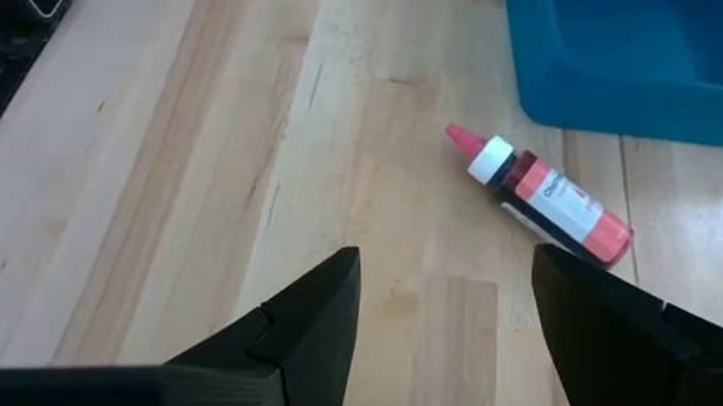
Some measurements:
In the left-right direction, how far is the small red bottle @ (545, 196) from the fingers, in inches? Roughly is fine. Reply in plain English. For the fingers to line up with the small red bottle @ (545, 196), the hand should shift 2 inches to the right.
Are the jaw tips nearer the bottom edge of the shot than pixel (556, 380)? No.
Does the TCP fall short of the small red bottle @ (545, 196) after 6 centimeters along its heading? yes
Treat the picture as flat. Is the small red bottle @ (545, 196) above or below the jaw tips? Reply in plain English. In the picture, the small red bottle @ (545, 196) is above the jaw tips.
